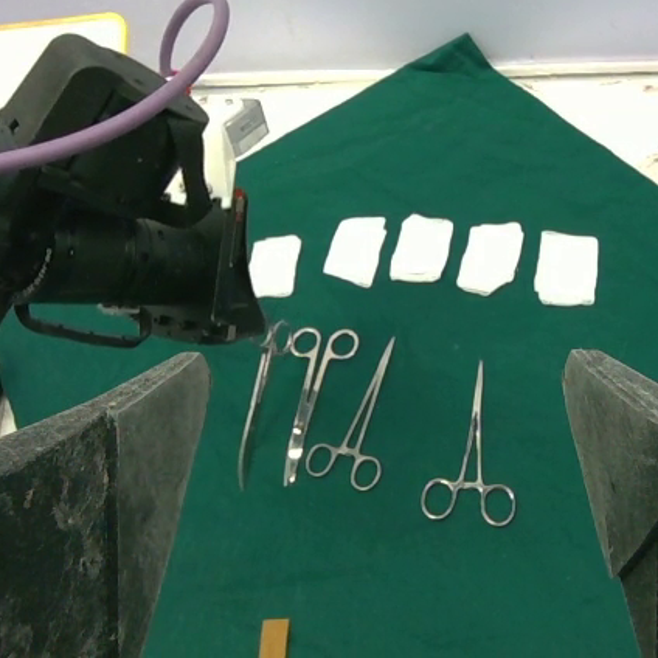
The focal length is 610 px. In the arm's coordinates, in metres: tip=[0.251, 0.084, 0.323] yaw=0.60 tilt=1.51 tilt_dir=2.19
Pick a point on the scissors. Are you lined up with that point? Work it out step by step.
Scissors: at (460, 483)
Where the gripper would land if lowered vertically: (490, 590)
Error right in the image ≈ -0.015 m
Error up in the image ≈ 0.070 m
Image right, in the arm's axes = (cos(yaw), sin(yaw)) = (cos(0.60), sin(0.60)) = (0.825, 0.565)
Image up, in the arm's axes = (-sin(yaw), cos(yaw)) = (-0.565, 0.825)
Move = error right · image right + error up · image up = -0.015 · (0.825, 0.565) + 0.070 · (-0.565, 0.825) = (-0.052, 0.049) m
Goal = tip + move = (0.251, 0.084) + (-0.052, 0.049) = (0.199, 0.133) m
Length of the move = √((-0.052)² + 0.049²) = 0.071 m
Lined up (within 0.02 m)? 0.071 ≥ 0.02, so no
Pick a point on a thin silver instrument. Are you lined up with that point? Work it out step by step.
Thin silver instrument: at (270, 346)
Where the gripper would land if lowered vertically: (490, 590)
Error right in the image ≈ -0.171 m
Error up in the image ≈ 0.197 m
Image right, in the arm's axes = (cos(yaw), sin(yaw)) = (cos(0.60), sin(0.60)) = (0.825, 0.565)
Image up, in the arm's axes = (-sin(yaw), cos(yaw)) = (-0.565, 0.825)
Move = error right · image right + error up · image up = -0.171 · (0.825, 0.565) + 0.197 · (-0.565, 0.825) = (-0.252, 0.066) m
Goal = tip + move = (0.251, 0.084) + (-0.252, 0.066) = (-0.001, 0.150) m
Length of the move = √((-0.252)² + 0.066²) = 0.260 m
Lined up (within 0.02 m)? 0.260 ≥ 0.02, so no
